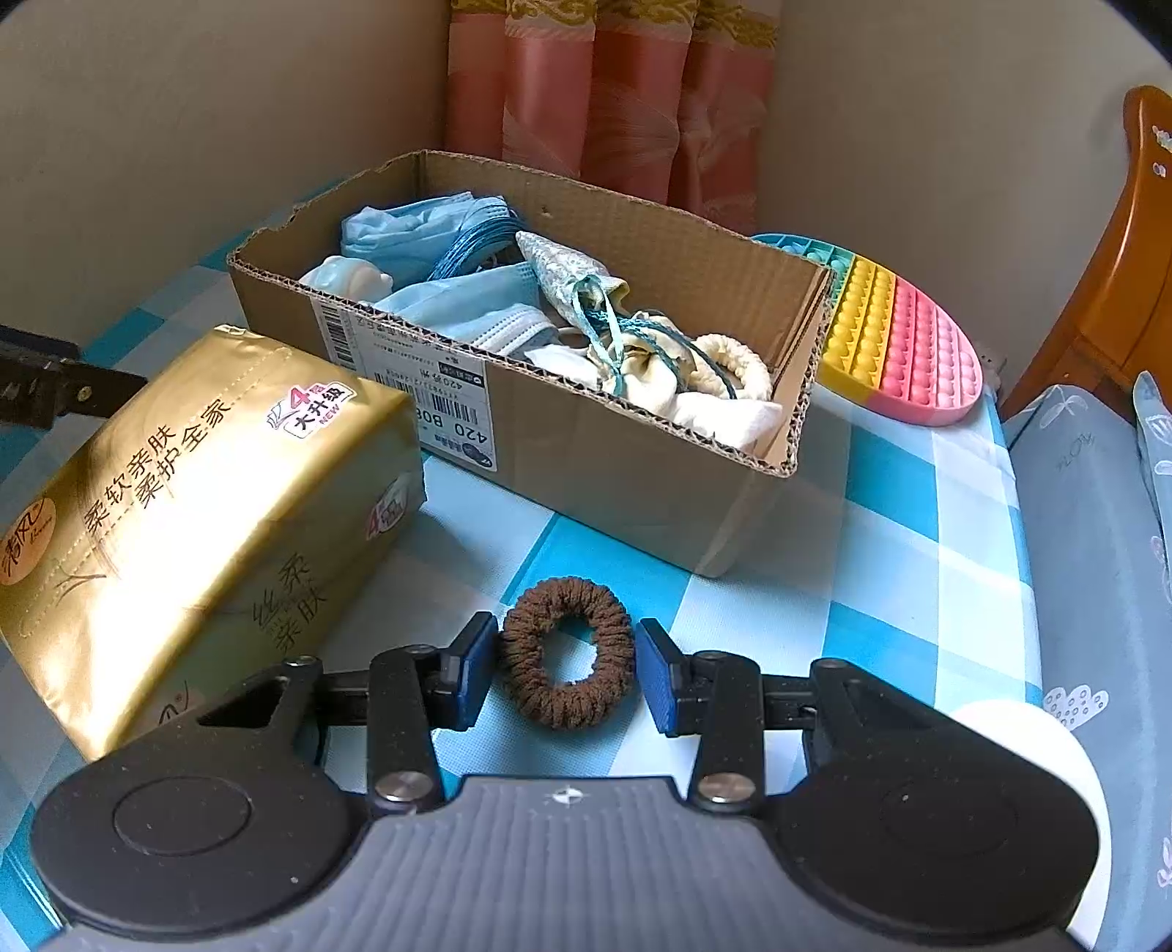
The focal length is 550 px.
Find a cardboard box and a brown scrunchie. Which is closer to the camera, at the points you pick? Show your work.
Cardboard box: at (592, 458), depth: about 16.7 cm
Brown scrunchie: at (571, 705), depth: about 13.8 cm
Comparison: 13.8 < 16.7
Closer: brown scrunchie
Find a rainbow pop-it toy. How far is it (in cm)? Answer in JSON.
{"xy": [897, 355], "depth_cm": 28.7}
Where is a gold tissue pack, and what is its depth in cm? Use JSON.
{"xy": [197, 547], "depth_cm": 10.9}
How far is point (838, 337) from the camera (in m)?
0.28
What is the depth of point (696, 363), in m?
0.21
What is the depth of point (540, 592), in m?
0.15
